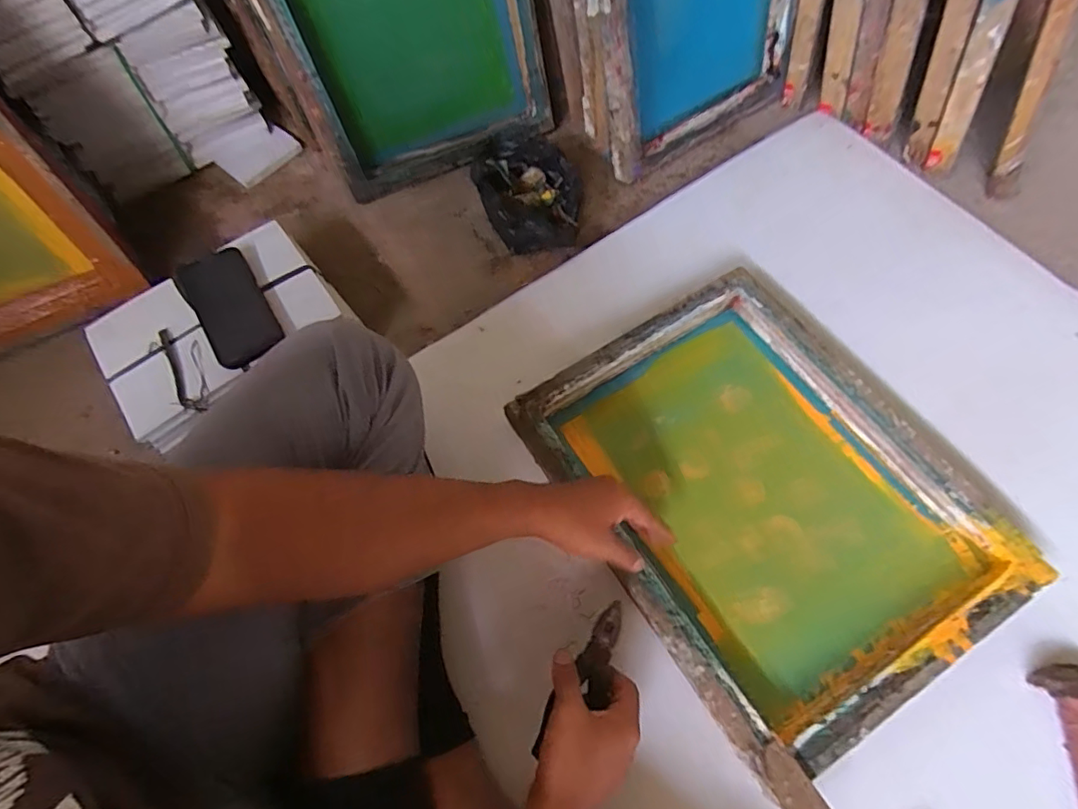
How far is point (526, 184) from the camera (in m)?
0.754
